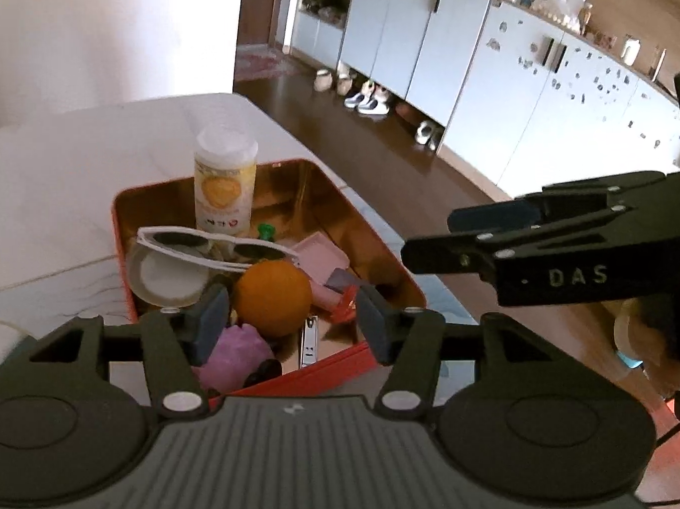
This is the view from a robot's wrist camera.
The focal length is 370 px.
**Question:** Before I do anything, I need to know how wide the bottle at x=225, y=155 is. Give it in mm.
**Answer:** I'd say 42 millimeters.

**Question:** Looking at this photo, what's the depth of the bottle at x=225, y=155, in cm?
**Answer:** The depth is 24.4 centimeters.

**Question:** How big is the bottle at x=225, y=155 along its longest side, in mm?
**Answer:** It's 79 millimeters long.

